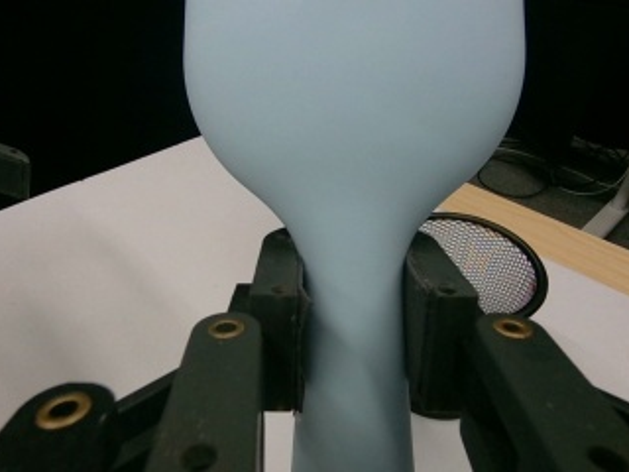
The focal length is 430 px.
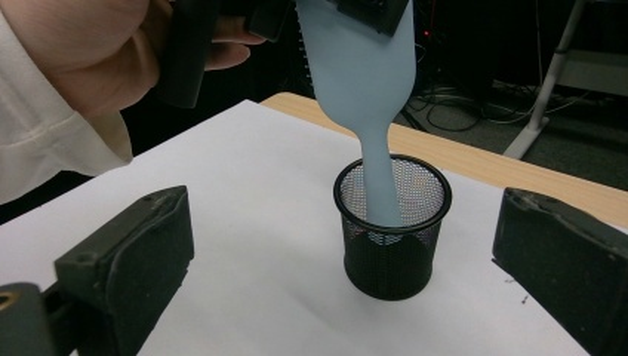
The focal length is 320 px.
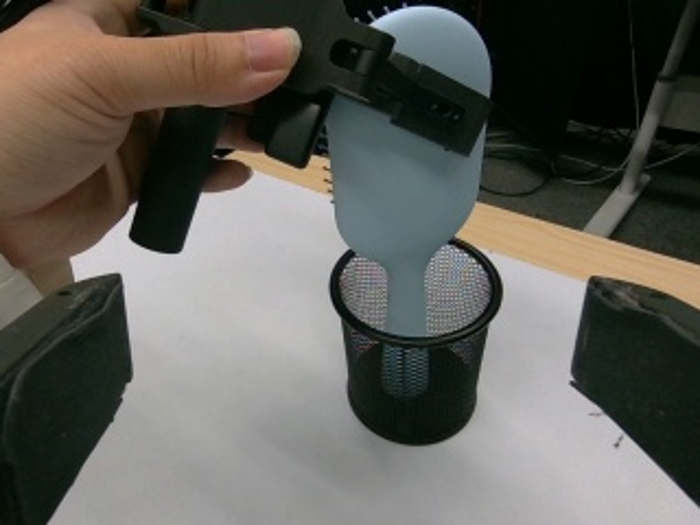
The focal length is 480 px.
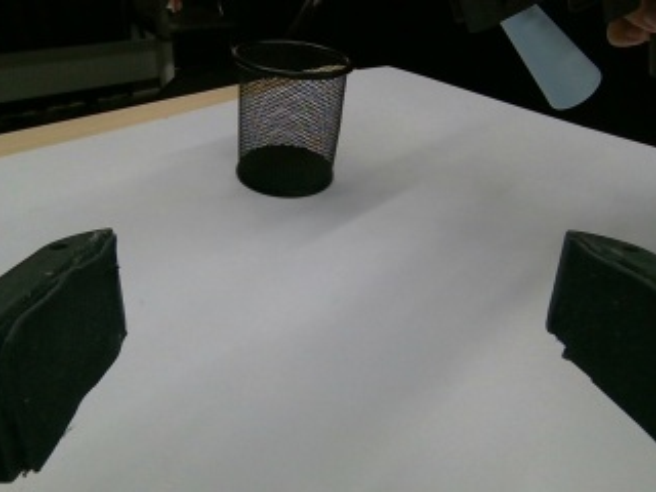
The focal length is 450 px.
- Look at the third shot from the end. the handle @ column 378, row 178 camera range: 9.8 in.
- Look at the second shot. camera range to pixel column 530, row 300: 10.6 in.
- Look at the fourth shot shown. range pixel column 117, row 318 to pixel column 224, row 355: 5.6 in.
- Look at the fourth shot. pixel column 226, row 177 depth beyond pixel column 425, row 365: 5.4 in.
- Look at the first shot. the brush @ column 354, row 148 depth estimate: 3.2 in.
